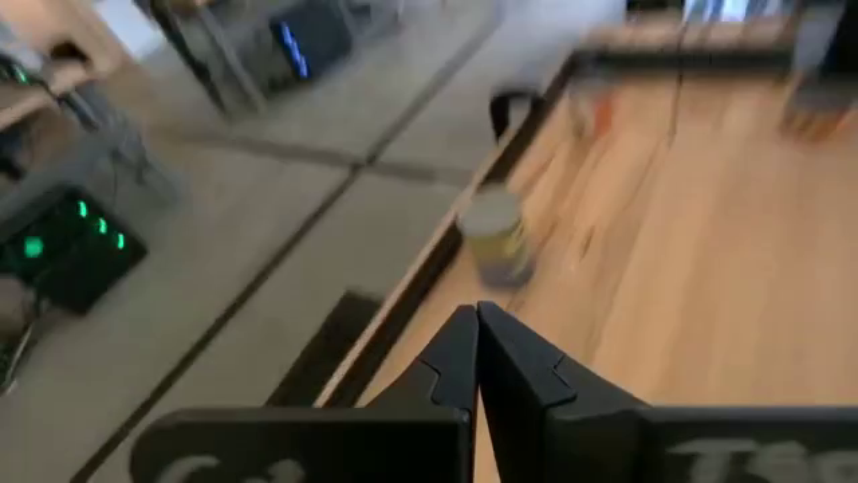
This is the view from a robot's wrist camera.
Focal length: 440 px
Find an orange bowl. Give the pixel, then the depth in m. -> I can't see the orange bowl here.
How far is the yellow-labelled can at pixel <495, 238> laterally from where the fingertips are? I need it in m. Reply in plain English. -> 0.050m right to line up with the yellow-labelled can at pixel <495, 238>.
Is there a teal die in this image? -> No.
